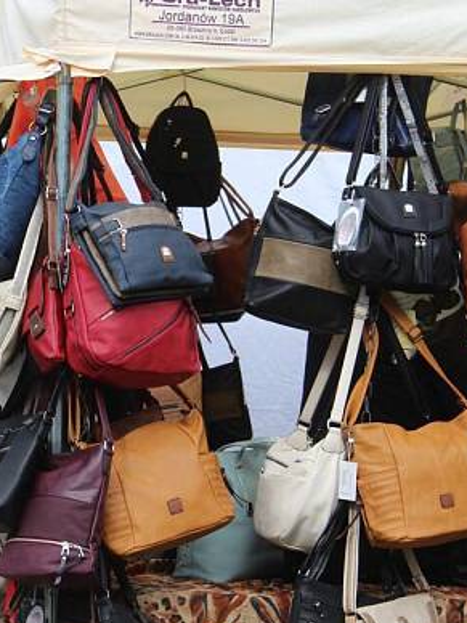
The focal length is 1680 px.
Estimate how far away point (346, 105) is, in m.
4.684
